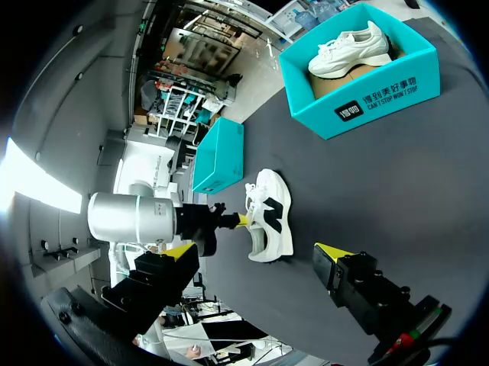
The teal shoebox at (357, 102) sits 24.0 cm from the camera.
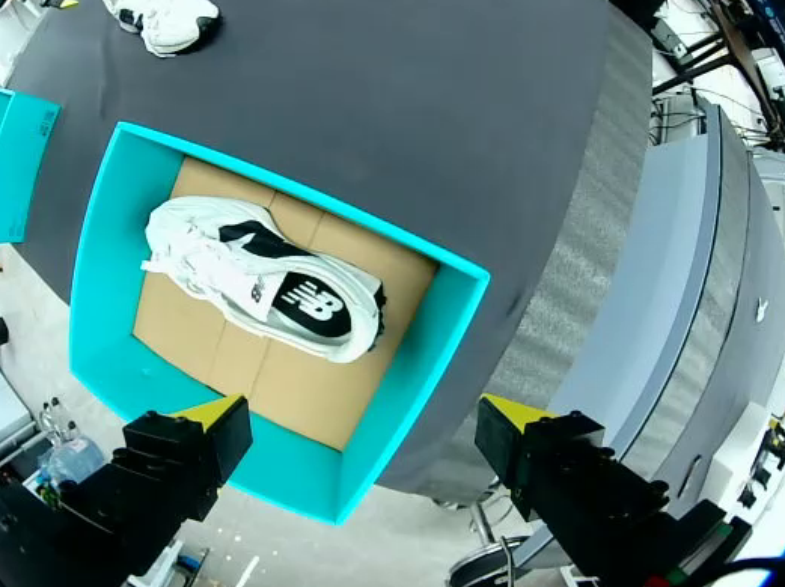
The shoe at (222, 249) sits 26.7 cm from the camera.
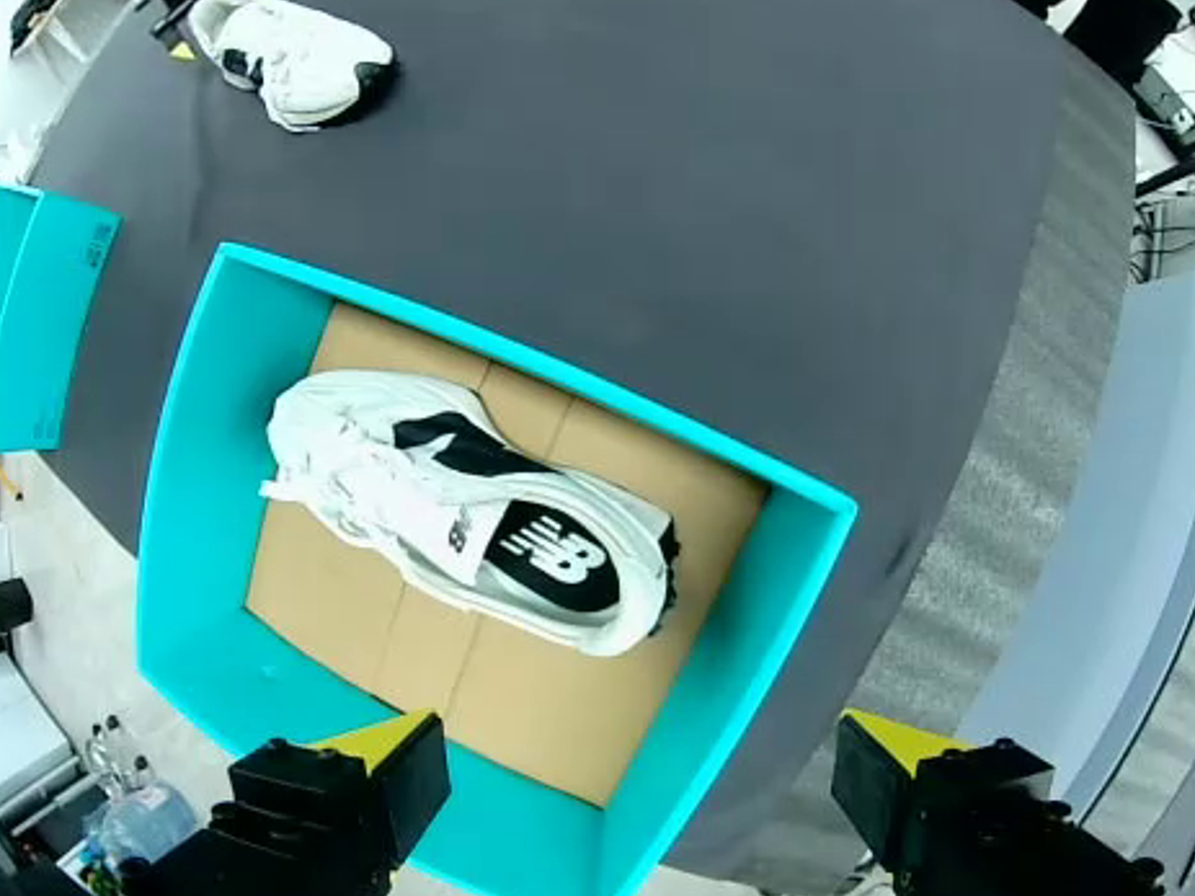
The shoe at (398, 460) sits 26.7 cm from the camera.
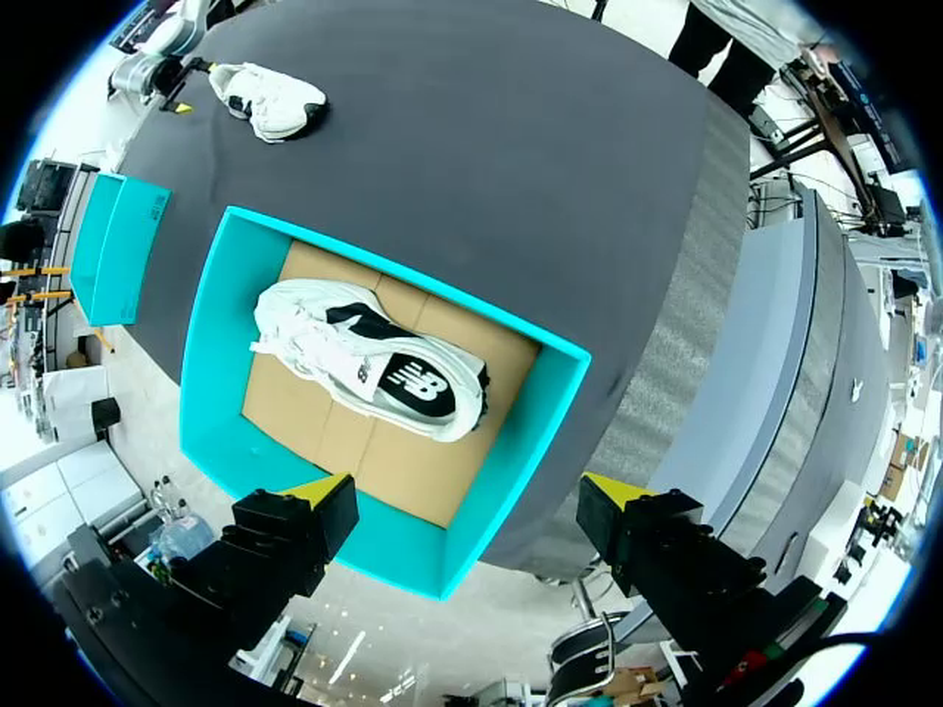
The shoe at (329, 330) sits 26.7 cm from the camera.
